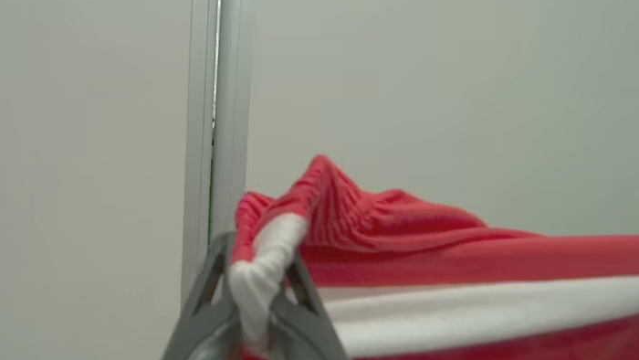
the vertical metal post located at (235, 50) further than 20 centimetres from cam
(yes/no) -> Yes
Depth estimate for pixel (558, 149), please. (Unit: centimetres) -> From the lens, pixel (558, 149) is about 80.3 centimetres away.
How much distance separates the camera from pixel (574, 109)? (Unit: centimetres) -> Relative to the camera, pixel (574, 109) sits at a depth of 81.5 centimetres.
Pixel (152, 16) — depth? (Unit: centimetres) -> The estimated depth of pixel (152, 16) from the camera is 42.5 centimetres.
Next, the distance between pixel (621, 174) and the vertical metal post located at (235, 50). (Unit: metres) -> The Euclidean distance from pixel (621, 174) to the vertical metal post located at (235, 50) measures 0.801 metres.
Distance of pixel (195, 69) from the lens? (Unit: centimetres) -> Looking through the camera, pixel (195, 69) is about 45.5 centimetres away.
